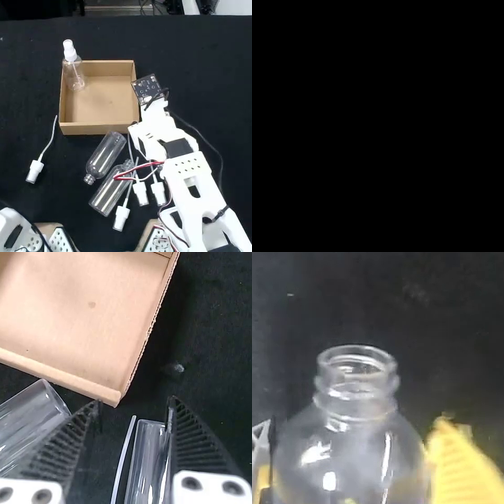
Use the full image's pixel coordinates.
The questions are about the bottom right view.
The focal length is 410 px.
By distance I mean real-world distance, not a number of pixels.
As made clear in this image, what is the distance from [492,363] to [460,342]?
0.46 inches

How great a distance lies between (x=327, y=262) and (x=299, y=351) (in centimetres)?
2.9

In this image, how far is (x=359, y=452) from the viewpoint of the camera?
10.9cm

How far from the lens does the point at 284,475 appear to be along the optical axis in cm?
10.9

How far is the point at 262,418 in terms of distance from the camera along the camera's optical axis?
0.447 feet

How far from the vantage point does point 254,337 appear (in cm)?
12.5

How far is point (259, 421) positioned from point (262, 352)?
26 mm

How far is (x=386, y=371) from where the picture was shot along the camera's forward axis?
112 mm

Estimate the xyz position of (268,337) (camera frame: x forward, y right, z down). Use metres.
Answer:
(0.125, -0.034, -0.013)

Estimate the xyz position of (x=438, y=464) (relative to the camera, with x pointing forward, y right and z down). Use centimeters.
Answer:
(11.3, 1.6, 2.3)

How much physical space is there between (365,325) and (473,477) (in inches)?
2.03

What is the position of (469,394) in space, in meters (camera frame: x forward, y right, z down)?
(0.131, 0.028, 0.005)

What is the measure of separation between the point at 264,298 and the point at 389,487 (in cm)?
6.5

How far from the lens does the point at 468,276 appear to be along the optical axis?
0.117 m

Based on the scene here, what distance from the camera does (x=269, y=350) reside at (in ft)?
0.414

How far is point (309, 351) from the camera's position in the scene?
0.414 ft

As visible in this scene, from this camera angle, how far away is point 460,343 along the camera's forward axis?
125 mm

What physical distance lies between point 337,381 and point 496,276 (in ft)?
0.170
